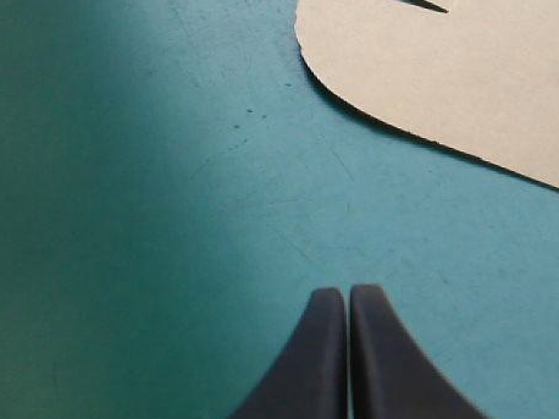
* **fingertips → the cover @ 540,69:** 10 inches
